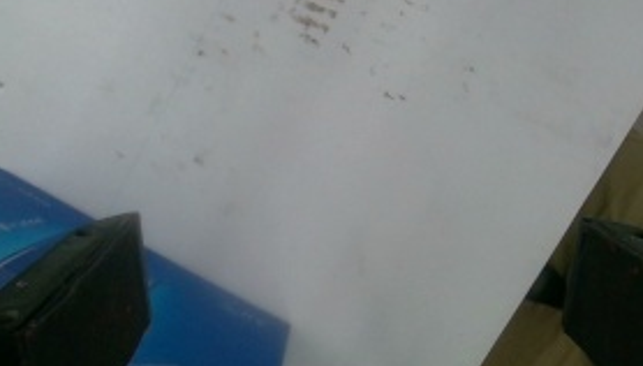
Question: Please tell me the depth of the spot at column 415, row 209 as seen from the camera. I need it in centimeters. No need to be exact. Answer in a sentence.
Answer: The camera is separated from the spot at column 415, row 209 by 37 centimetres.

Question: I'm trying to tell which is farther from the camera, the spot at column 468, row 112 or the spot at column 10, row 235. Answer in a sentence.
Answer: Out of the spot at column 468, row 112 and the spot at column 10, row 235, the one further from the camera is the spot at column 468, row 112.

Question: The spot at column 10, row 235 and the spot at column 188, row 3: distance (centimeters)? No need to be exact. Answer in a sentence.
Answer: Taking depth into account, the spot at column 10, row 235 and the spot at column 188, row 3 are 20 centimetres apart.

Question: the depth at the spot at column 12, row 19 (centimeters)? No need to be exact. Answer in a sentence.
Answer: The distance between the lens and the spot at column 12, row 19 is 36 centimetres.

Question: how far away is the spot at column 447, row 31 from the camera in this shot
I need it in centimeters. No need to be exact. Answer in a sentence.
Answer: The depth of the spot at column 447, row 31 is 36 centimetres.

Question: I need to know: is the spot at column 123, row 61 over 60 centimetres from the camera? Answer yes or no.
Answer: No

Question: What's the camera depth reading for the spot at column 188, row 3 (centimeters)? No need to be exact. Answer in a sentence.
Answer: The estimated depth of the spot at column 188, row 3 from the camera is 36 centimetres.

